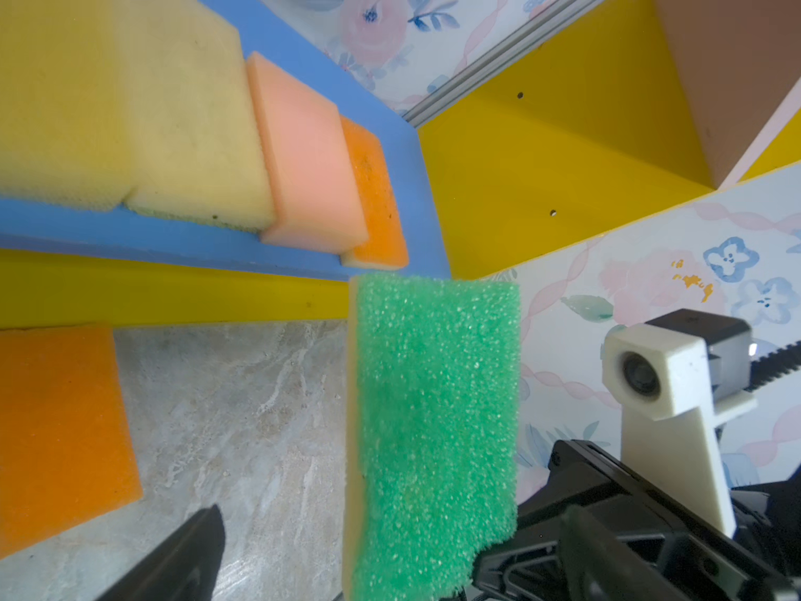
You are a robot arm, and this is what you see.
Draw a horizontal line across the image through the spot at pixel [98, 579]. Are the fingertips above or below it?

above

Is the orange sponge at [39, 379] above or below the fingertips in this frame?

above

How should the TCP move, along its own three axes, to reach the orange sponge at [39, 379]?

210 mm left, then 35 mm down, then 118 mm forward

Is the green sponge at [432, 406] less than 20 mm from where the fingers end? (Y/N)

N

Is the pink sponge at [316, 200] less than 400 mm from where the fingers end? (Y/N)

Y

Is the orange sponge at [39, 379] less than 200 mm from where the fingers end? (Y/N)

N

